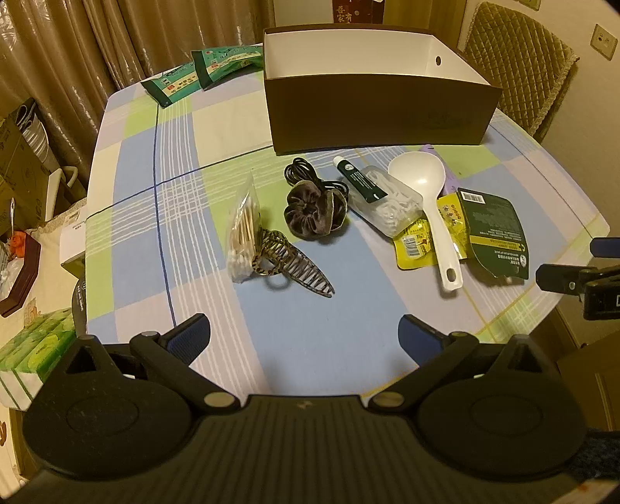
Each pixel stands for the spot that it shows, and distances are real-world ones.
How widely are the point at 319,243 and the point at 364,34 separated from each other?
0.430 meters

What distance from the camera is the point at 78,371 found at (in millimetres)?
64

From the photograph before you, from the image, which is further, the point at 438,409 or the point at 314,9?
the point at 314,9

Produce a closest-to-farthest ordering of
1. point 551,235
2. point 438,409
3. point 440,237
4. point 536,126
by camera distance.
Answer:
point 438,409, point 440,237, point 551,235, point 536,126

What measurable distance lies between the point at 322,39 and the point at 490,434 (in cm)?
58.6

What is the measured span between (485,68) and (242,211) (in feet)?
3.465

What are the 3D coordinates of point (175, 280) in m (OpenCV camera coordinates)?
(-0.143, 0.036, 0.292)

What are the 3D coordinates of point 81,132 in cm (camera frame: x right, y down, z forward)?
(-124.3, -63.1, 114.4)

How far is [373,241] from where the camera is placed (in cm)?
30.9

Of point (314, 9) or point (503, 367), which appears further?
point (314, 9)

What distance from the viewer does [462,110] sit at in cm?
33.8

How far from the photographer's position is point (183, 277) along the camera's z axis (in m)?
0.294

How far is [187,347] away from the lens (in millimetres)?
108

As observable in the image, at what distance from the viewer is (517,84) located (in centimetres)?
66.0

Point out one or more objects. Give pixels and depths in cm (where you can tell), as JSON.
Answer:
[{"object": "tabletop", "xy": [310, 310], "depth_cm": 27.1}, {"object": "clear floss-pick case", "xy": [392, 205]}]

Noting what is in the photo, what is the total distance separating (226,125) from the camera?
43.6cm

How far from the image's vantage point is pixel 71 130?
1091 mm

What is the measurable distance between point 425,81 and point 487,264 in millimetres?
234
